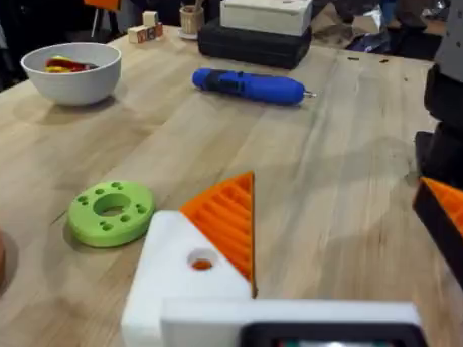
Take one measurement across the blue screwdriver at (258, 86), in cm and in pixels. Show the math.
Physical span: about 22.6 cm
Edges: (192, 76), (315, 95)
Span in pixels = sqrt((315 - 192)^2 + (95 - 76)^2) = 124 px
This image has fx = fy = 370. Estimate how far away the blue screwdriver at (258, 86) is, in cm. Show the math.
Distance from the camera = focal length * physical span / span in pixels = 370 * 22.6 / 124 = 67.4 cm
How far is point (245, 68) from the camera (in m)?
0.785
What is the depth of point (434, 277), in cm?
35.5
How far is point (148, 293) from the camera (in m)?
0.135
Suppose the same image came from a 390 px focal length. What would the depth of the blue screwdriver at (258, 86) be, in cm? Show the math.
Distance from the camera = focal length * physical span / span in pixels = 390 * 22.6 / 124 = 71.1 cm
